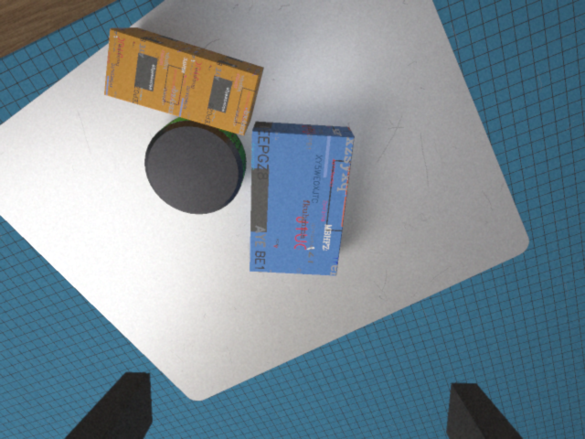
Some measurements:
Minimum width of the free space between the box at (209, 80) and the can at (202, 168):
0.2 inches
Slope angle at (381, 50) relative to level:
0 deg
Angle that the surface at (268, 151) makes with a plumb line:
90 deg
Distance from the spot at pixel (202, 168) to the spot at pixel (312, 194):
3.8 inches
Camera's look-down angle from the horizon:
64 deg
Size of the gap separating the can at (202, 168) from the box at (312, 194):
0.3 inches
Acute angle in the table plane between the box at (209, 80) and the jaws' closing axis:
16 deg
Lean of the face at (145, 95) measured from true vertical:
90 deg
